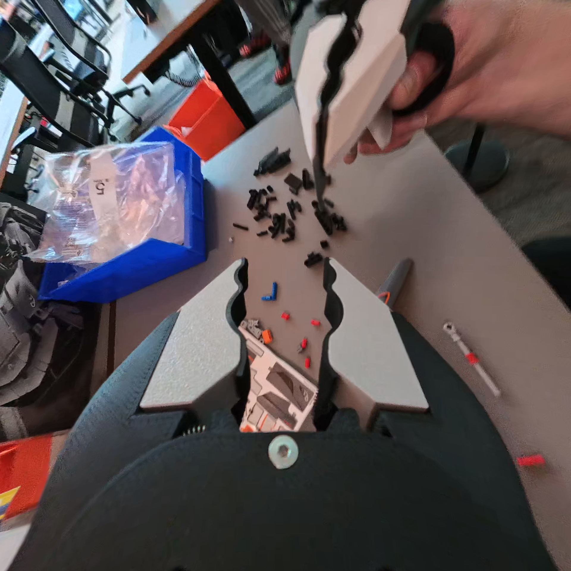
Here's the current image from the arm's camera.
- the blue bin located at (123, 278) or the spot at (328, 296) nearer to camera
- the spot at (328, 296)
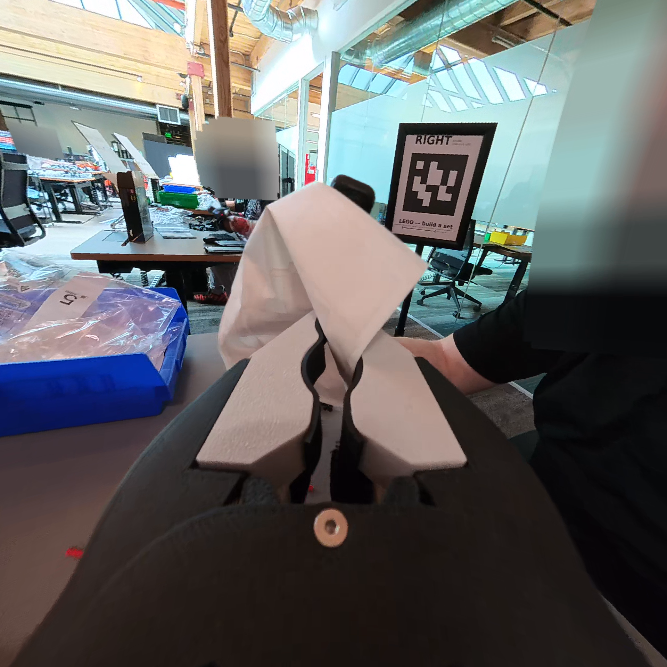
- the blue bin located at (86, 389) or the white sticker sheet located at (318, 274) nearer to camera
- the white sticker sheet
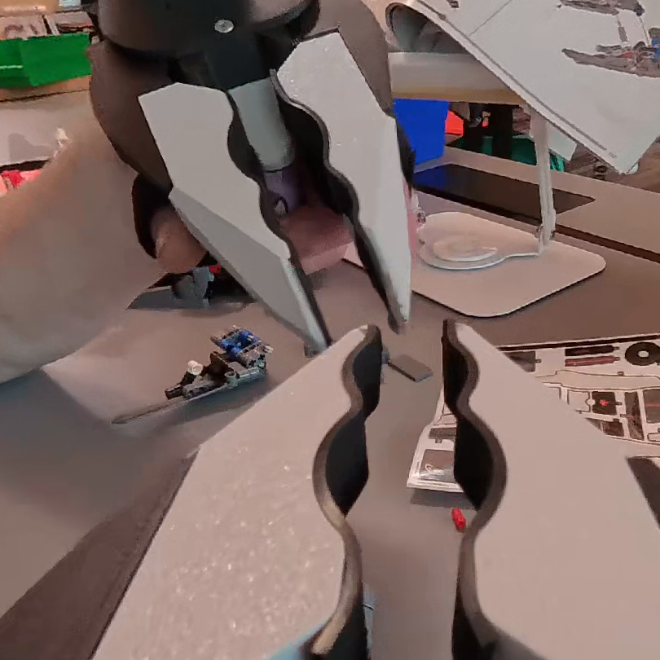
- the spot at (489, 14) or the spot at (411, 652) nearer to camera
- the spot at (411, 652)
